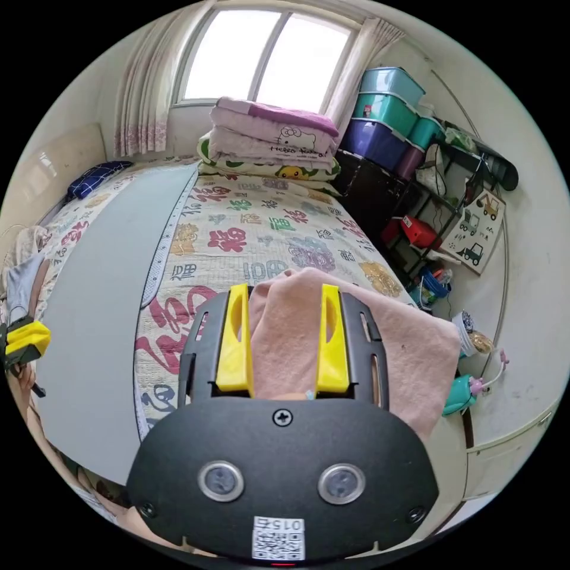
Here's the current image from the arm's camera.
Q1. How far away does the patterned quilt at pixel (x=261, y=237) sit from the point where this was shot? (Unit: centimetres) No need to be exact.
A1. Around 86 centimetres.

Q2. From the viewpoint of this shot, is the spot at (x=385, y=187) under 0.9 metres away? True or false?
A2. false

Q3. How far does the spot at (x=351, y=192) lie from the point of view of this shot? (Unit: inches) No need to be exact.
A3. Roughly 65 inches from the viewpoint.

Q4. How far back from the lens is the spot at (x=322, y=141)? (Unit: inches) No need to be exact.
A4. It's roughly 44 inches from the lens.

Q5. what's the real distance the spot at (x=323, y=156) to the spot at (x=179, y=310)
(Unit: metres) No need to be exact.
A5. 1.66 metres

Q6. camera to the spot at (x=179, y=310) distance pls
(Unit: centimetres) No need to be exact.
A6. I'd estimate 53 centimetres.

